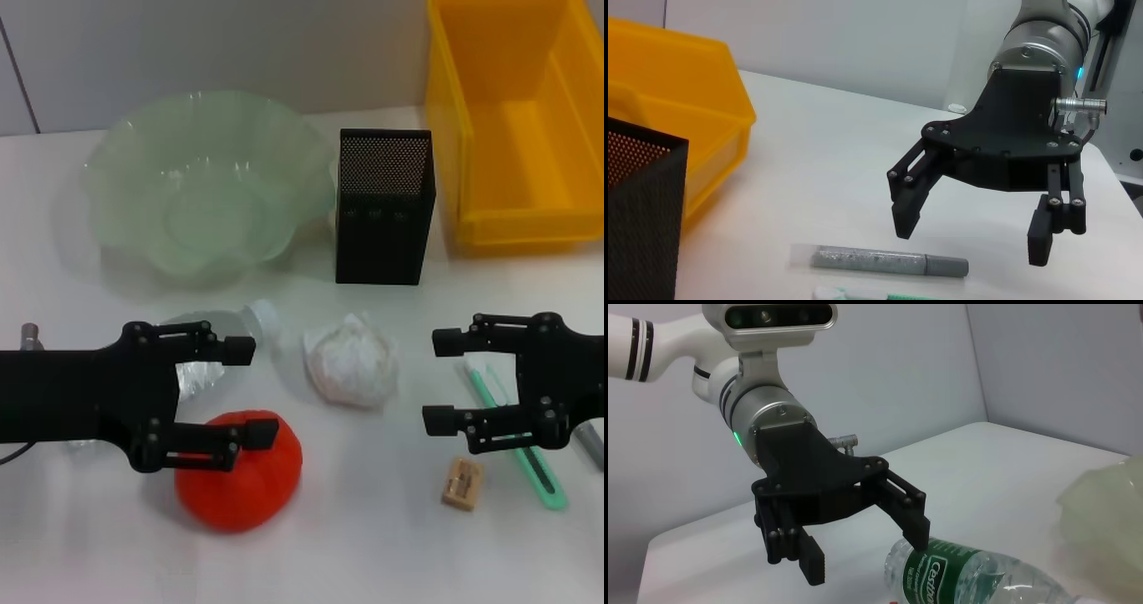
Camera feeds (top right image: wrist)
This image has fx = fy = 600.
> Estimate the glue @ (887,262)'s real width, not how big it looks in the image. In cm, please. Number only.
1.6
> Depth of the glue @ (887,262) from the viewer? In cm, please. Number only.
43.1
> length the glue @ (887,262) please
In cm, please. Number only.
13.1
